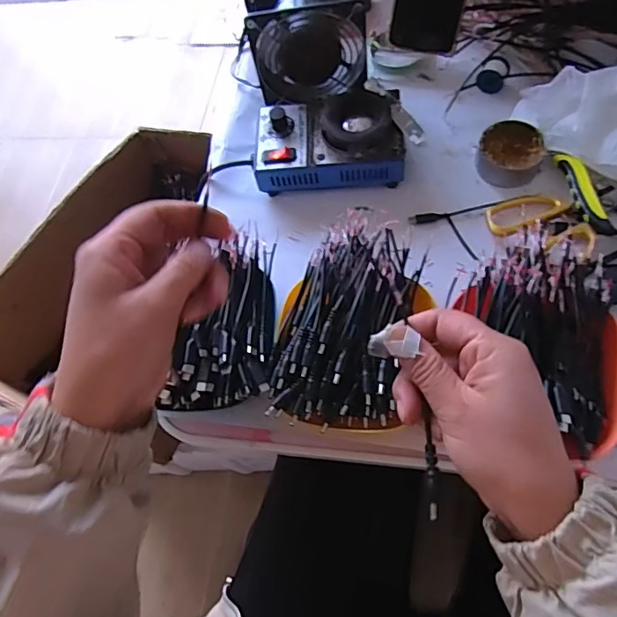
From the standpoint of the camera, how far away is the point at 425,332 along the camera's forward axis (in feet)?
0.96

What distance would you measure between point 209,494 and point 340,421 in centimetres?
62.3

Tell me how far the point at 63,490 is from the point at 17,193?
4.052 ft

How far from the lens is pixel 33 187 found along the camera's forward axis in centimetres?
128.3

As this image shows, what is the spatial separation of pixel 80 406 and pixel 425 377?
17.9 centimetres

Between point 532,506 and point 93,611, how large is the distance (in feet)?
0.79

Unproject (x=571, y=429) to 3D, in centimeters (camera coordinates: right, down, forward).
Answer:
(18.9, 8.7, 36.0)

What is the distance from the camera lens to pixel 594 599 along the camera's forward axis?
22.2 cm

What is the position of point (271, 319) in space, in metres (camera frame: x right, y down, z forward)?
(-0.032, 0.010, 0.436)

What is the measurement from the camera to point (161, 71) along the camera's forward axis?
1427mm

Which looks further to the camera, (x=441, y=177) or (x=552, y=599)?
(x=441, y=177)

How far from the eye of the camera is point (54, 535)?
23.7 cm

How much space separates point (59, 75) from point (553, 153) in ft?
4.67

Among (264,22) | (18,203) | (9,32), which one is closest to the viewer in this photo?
(264,22)

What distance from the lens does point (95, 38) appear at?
147.8 centimetres

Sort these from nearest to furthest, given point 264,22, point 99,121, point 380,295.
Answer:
1. point 380,295
2. point 264,22
3. point 99,121

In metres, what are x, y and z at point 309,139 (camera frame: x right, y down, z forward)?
(0.001, -0.169, 0.507)

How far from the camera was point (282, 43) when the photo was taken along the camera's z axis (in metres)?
0.52

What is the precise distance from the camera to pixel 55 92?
1.42m

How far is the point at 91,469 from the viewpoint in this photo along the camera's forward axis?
25.9cm

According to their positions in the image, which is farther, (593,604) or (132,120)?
(132,120)

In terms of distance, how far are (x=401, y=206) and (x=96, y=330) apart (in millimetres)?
345
